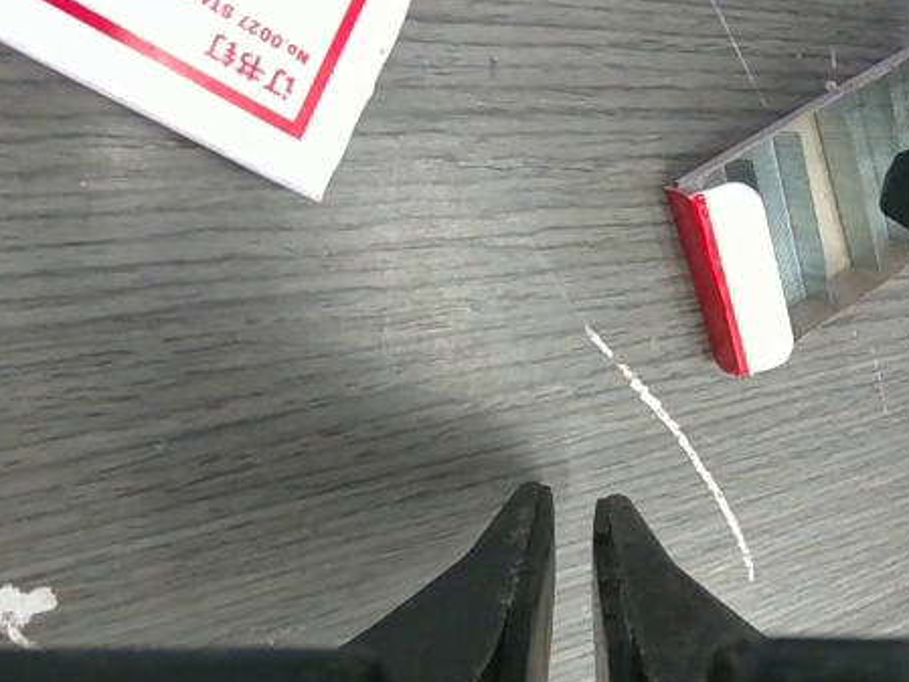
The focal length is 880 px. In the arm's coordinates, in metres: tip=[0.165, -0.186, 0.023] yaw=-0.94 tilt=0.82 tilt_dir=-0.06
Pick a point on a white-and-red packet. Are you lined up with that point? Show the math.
White-and-red packet: pixel (219, 17)
Where the gripper would land if lowered straight down: (529, 489)
Error right in the image ~ -0.050 m
Error up in the image ~ 0.074 m
Image right, in the arm's axes = (cos(yaw), sin(yaw)) = (cos(-0.94), sin(-0.94)) = (0.590, -0.808)
Image up, in the arm's axes = (-sin(yaw), cos(yaw)) = (0.808, 0.590)
Move = error right * image right + error up * image up = -0.050 * (0.590, -0.808) + 0.074 * (0.808, 0.590) = (0.030, 0.084) m
Target = tip + move = (0.165, -0.186) + (0.030, 0.084) = (0.195, -0.102) m
Length of the move = sqrt(0.030**2 + 0.084**2) = 0.089 m
Lined up (within 0.02 m)? 0.089 >= 0.02, so no
